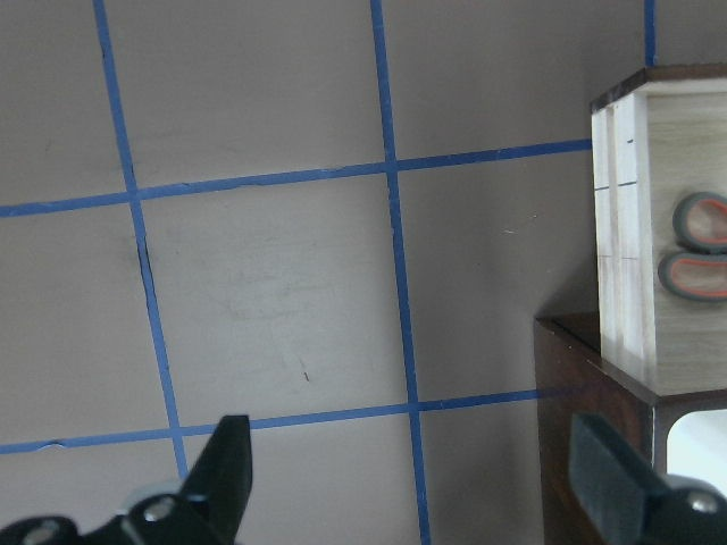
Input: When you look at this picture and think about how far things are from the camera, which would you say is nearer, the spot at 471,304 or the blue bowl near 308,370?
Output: The camera can't see the blue bowl from here.
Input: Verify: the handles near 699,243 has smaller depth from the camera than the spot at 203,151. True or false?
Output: True.
